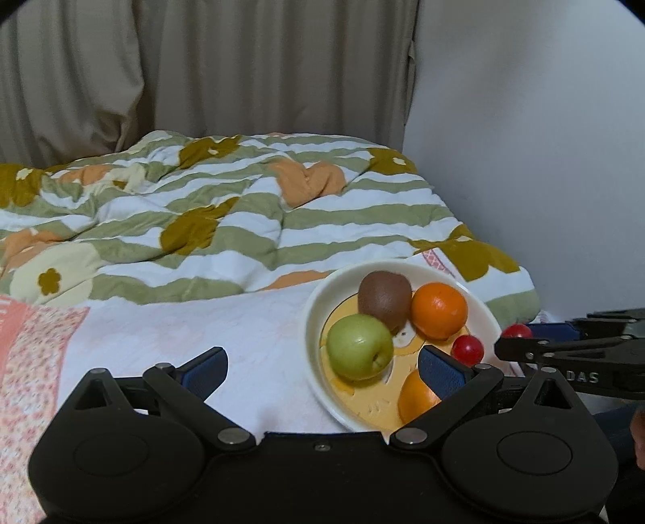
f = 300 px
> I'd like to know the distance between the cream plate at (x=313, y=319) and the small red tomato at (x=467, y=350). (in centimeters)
14.5
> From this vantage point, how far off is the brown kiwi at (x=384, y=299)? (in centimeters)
27.1
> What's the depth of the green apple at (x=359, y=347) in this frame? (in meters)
0.219
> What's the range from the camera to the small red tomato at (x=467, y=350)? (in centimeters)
25.1
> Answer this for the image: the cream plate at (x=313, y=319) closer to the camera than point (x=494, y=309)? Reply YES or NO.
YES.
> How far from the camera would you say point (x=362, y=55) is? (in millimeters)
1008
